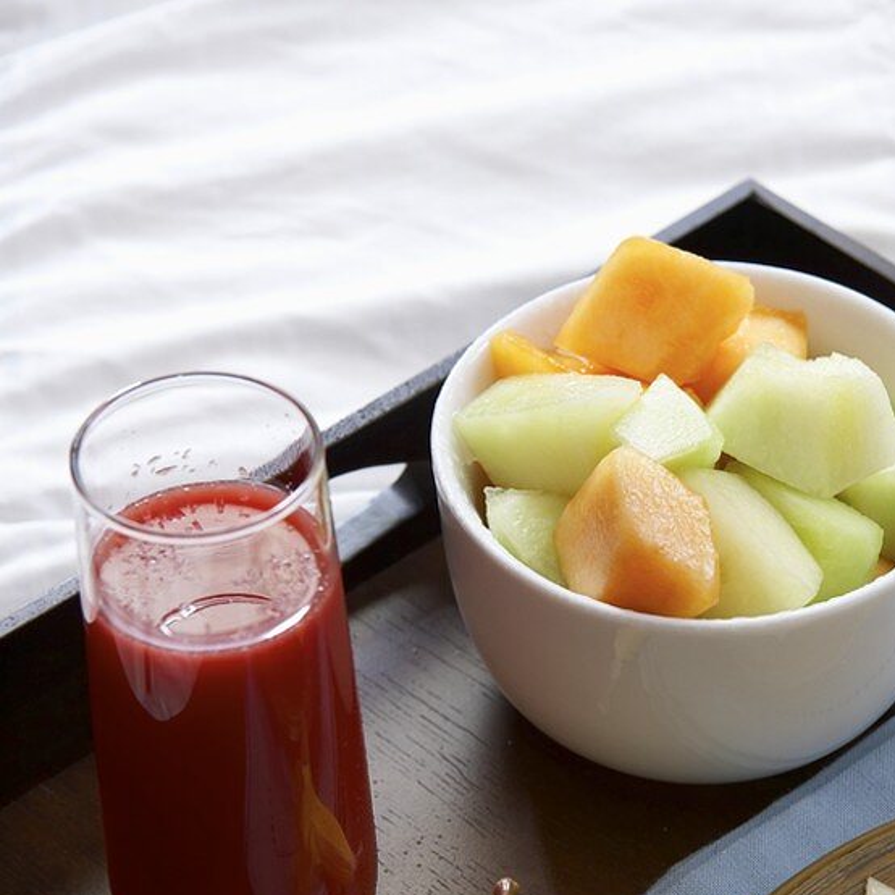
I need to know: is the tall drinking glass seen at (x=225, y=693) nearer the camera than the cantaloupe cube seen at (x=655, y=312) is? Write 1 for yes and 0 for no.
1

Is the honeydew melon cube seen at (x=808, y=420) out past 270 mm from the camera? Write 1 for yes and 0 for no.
1

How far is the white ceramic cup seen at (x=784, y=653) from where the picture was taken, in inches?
~25.4 in

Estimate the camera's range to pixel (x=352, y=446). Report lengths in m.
~0.734 m

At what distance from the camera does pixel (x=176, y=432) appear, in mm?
~605 mm

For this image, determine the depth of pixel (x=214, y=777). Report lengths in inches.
~23.3 in

